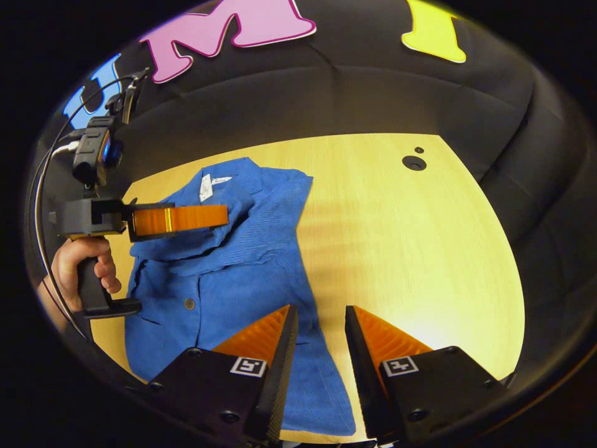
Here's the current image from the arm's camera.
Looking through the camera, the yellow wooden table at (414, 248) is about 267 millimeters away.
Pixel (476, 238) is at a depth of 246 millimeters.
Looking through the camera, the sleeve at (196, 239) is about 322 millimeters away.
Relative to the camera, pixel (254, 243) sits at a depth of 290 millimeters.
Measured from the camera, pixel (337, 335) is 217 millimeters away.
The Euclidean distance from the shirt at (239, 273) to the yellow wooden table at (414, 248) measures 274 millimeters.
